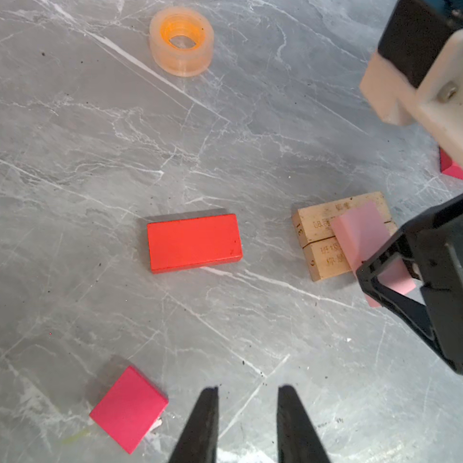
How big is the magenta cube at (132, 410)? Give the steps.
True size ≈ 3.1 cm
Edge pixels: (109, 388), (151, 428)
Apparent size = sqrt((151 - 109)^2 + (428 - 388)^2) = 58 px
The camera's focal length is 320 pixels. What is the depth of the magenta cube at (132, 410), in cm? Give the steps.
Distance = focal length * true size / apparent size = 320 * 3.1 / 58 = 17.1 cm
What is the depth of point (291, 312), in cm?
22.9
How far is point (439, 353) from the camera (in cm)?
14.3
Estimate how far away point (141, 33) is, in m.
0.28
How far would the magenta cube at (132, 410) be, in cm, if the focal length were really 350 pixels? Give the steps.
Distance = focal length * true size / apparent size = 350 * 3.1 / 58 = 18.7 cm
